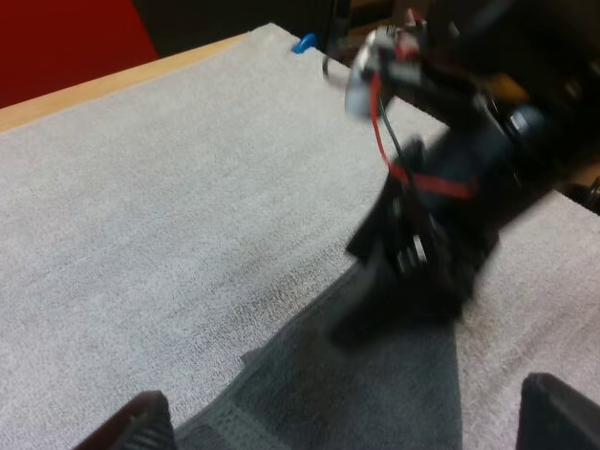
Give me the depth of pixel x=579, y=220.
Answer: That's 50.5 centimetres.
Give me the depth of pixel x=426, y=128.
Answer: That's 59.9 centimetres.
Give me the depth of pixel x=267, y=265.
Answer: That's 43.3 centimetres.
Give me the depth of pixel x=439, y=348.
Answer: That's 40.2 centimetres.
Give me the depth of pixel x=518, y=343.
Answer: That's 40.9 centimetres.
Give me the depth of pixel x=23, y=213.
Answer: That's 43.7 centimetres.
Calculate the distance from pixel x=23, y=213 to pixel x=579, y=220.
Answer: 45.1 centimetres
Guess how far pixel x=262, y=246 is from the lens.
Answer: That's 44.5 centimetres.
